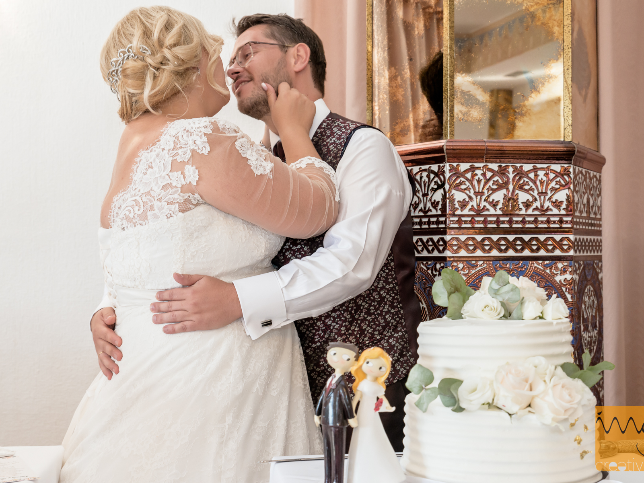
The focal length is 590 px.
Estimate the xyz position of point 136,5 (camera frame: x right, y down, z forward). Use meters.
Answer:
(-0.81, -1.04, 2.57)

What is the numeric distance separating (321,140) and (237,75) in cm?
44

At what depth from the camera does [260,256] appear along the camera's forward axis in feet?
5.02

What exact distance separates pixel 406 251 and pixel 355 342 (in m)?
0.36

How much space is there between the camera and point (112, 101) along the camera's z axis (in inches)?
100

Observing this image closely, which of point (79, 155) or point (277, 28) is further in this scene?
point (79, 155)

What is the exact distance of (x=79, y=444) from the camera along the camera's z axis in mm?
1411

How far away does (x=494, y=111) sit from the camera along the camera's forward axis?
1.85 meters

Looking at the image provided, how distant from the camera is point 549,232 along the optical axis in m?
1.82

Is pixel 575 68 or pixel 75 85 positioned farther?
pixel 75 85

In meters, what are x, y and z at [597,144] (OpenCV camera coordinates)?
(1.02, -0.36, 2.19)

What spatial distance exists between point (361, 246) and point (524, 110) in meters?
0.72

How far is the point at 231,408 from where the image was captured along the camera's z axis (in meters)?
1.40

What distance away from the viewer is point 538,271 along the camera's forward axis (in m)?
1.81

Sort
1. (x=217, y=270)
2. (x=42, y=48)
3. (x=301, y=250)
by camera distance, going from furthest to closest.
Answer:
(x=42, y=48), (x=301, y=250), (x=217, y=270)

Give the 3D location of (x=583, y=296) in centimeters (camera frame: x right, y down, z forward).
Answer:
(84, 18, 189)

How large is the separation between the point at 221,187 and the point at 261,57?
0.87m

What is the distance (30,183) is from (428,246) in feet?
5.53

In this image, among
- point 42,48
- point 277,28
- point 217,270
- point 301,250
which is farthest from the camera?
point 42,48

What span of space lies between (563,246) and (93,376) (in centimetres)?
194

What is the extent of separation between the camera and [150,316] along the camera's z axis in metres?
1.46

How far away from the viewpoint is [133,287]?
4.94 ft

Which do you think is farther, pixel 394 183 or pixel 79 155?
pixel 79 155
